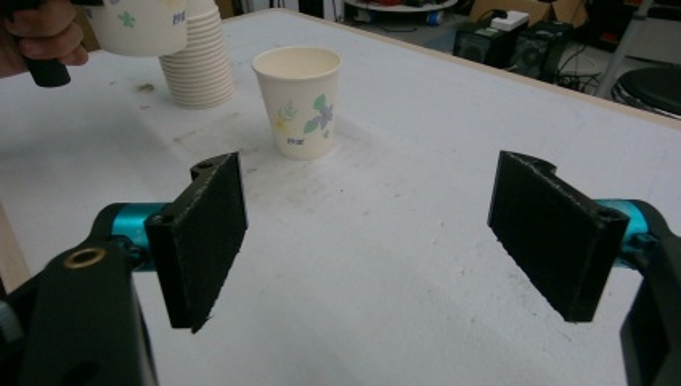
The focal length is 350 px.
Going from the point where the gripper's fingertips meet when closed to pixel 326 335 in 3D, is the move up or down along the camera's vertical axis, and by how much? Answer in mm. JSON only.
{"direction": "down", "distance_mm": 72}

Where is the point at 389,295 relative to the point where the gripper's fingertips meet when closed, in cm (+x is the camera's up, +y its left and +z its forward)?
(-5.5, -2.1, 9.9)

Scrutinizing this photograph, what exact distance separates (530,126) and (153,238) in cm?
37.7

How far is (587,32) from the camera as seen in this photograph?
2.26 metres

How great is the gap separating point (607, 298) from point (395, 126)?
225 mm

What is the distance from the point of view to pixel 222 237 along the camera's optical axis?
3.61 inches

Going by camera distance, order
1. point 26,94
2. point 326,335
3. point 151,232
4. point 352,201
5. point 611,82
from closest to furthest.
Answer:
point 151,232 < point 326,335 < point 352,201 < point 26,94 < point 611,82

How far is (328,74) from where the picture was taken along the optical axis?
10.40 inches

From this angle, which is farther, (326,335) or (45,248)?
(45,248)

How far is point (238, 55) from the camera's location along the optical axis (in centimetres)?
51.5

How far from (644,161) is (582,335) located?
212mm

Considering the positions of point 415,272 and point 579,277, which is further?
point 415,272

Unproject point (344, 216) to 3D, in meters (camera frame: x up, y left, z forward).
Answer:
(-0.018, -0.003, 0.261)

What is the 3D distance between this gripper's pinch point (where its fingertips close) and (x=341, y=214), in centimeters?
15.0

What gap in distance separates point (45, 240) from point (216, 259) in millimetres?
239

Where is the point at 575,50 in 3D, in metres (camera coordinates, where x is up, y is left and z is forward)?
(0.886, -1.471, 2.164)

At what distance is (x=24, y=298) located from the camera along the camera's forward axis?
6.3cm

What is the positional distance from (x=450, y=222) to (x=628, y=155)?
0.661 ft

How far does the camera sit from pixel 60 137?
13.68 inches

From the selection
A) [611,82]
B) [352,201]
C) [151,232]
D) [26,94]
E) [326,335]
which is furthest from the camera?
[611,82]

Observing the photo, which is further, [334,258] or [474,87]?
[474,87]

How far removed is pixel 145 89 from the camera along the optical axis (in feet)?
1.41

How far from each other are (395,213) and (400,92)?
8.08 inches

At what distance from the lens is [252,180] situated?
0.29 metres

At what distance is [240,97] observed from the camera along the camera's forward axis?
41.1 cm

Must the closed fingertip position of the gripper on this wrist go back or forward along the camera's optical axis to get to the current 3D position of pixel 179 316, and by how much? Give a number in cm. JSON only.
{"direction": "back", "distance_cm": 3.9}

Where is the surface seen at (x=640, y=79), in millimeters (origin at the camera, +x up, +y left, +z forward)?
(306, -812, 939)
